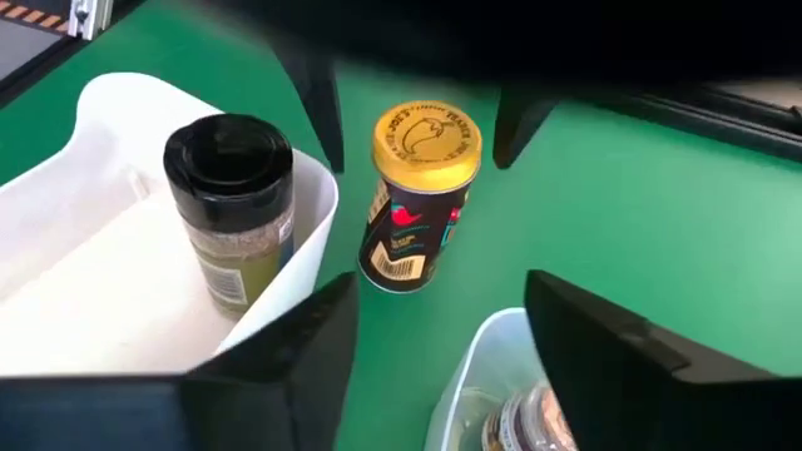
Tap the yellow-topped spice jar near (420, 199) on its left side, camera view. Does the yellow-topped spice jar near (420, 199) end up closer or farther, relative to the dark-topped jar near (231, 188)?
Farther.

To hide the part of the white tray near (102, 251), which half of the photo should you cover, the right or left?
Left.

Is a leftward move in the image the correct choice for getting from the yellow-topped spice jar near (420, 199) to the dark-topped jar near (231, 188)?
Yes.

